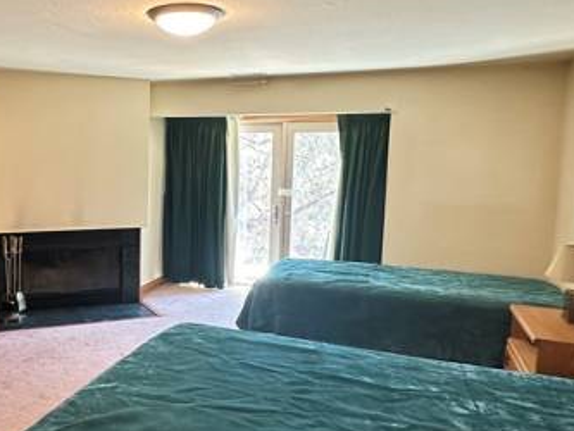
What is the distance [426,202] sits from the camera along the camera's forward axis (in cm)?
501

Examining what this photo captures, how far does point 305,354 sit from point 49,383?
1834 mm

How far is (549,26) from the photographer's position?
130 inches

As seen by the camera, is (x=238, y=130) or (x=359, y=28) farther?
(x=238, y=130)

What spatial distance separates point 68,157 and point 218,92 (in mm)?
1652

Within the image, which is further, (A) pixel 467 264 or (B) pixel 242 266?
(B) pixel 242 266

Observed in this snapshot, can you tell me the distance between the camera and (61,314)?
4.59 metres

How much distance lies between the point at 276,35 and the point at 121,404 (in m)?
2.31

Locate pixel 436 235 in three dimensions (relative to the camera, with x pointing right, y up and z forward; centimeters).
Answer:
(117, -16, 504)

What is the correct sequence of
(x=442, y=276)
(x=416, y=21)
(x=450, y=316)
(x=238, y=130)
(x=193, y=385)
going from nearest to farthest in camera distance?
(x=193, y=385) < (x=416, y=21) < (x=450, y=316) < (x=442, y=276) < (x=238, y=130)

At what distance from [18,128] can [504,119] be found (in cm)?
410

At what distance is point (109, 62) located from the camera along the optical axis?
13.0 ft

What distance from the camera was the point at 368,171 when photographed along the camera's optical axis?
567cm

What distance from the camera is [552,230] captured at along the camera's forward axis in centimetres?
485

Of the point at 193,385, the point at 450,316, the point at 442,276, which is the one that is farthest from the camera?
the point at 442,276

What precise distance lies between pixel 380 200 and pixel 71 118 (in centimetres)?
316

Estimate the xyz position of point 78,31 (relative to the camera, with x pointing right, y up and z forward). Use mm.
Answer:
(-1232, 1088, 2808)

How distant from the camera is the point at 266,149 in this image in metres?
6.14

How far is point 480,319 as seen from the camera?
379cm

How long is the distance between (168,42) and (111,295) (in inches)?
114

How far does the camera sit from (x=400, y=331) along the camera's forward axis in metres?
3.87

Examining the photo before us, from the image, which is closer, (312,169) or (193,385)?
(193,385)

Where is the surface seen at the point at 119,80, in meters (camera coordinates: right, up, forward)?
(-1.65, 1.33, 4.79)
